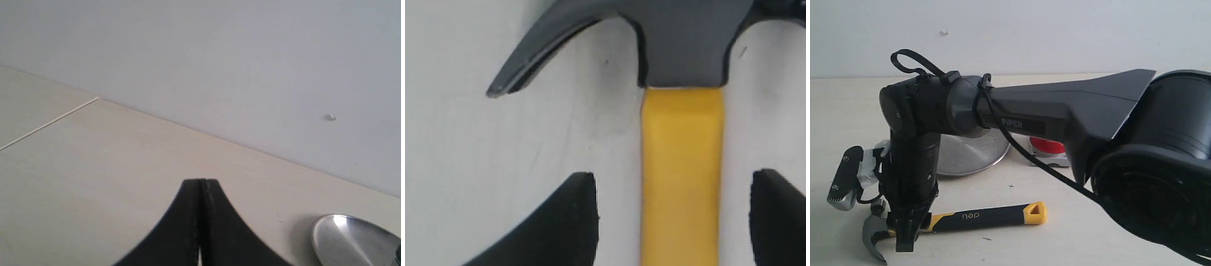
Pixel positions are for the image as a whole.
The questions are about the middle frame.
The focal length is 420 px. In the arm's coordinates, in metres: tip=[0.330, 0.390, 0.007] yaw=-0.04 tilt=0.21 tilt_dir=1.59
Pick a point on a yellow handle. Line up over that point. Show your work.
Yellow handle: at (681, 153)
Where the gripper would land: (675, 196)
Error right in the image ≈ 0.001 m
Error up in the image ≈ 0.013 m
Image right, in the arm's axes = (cos(yaw), sin(yaw)) = (cos(-0.04), sin(-0.04)) = (0.999, -0.040)
Image up, in the arm's axes = (-sin(yaw), cos(yaw)) = (0.040, 0.999)
Move = error right · image right + error up · image up = 0.001 · (0.999, -0.040) + 0.013 · (0.040, 0.999) = (0.002, 0.013) m
Goal = tip + move = (0.330, 0.390) + (0.002, 0.013) = (0.332, 0.403) m
Distance to move = √(0.002² + 0.013²) = 0.013 m
Already lined up (within 0.02 m)? 0.013 < 0.02, so yes
